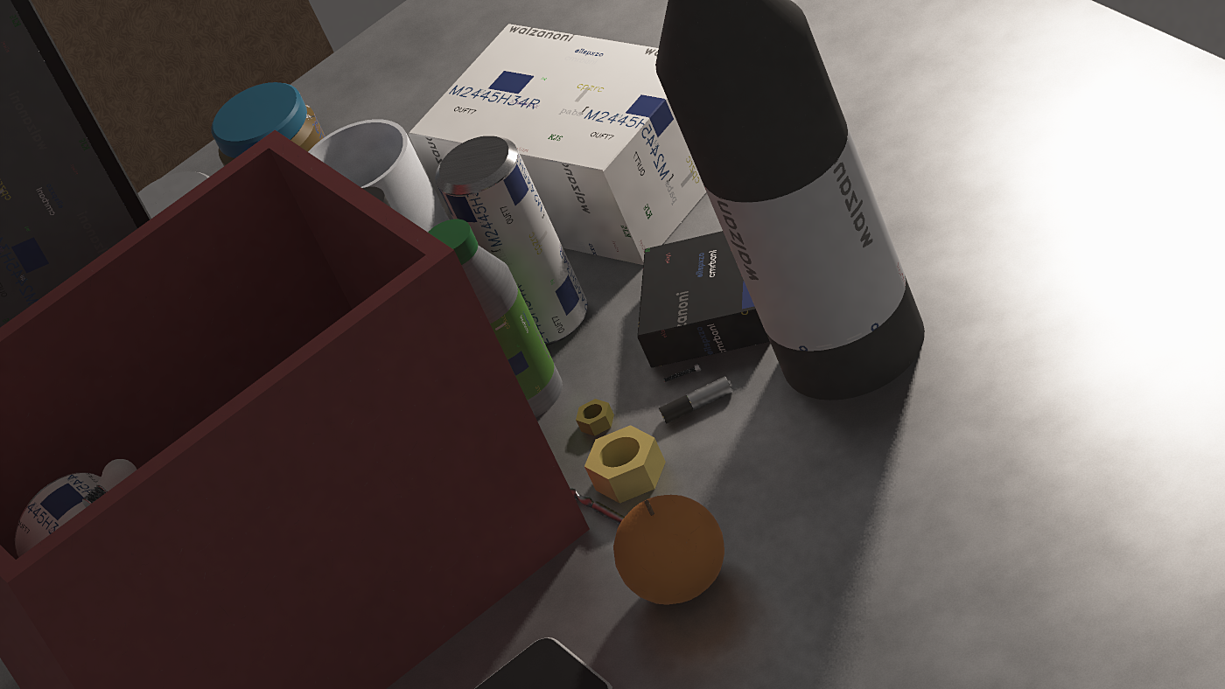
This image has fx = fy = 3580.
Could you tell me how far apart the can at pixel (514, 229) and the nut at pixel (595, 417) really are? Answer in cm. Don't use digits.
thirteen centimetres
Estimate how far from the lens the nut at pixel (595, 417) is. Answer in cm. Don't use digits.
two hundred fourteen centimetres
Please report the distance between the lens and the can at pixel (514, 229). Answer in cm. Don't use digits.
two hundred sixteen centimetres
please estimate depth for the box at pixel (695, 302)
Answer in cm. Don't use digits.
two hundred sixteen centimetres
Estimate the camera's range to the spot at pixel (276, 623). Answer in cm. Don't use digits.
one hundred ninety-seven centimetres
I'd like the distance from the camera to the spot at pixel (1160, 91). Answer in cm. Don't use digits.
two hundred twenty centimetres
